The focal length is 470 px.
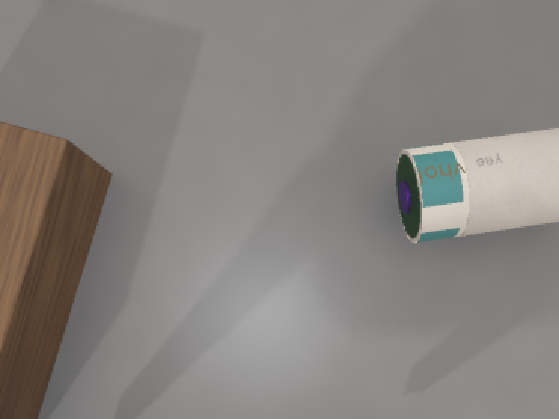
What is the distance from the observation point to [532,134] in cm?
12.5

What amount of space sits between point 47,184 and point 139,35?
0.062 meters

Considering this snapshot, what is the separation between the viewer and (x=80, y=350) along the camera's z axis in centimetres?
13.9

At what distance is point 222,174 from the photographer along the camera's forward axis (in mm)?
149

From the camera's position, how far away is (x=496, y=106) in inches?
5.90

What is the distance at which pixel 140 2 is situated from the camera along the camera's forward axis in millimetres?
163

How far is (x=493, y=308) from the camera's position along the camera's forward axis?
0.442 ft

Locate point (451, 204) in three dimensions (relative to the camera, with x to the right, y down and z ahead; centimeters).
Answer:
(4.4, -0.1, 11.8)

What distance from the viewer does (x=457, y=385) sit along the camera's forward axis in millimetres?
130

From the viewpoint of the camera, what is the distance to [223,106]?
0.505 ft

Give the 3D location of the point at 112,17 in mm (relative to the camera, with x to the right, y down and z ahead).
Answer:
(-49, -56, 162)
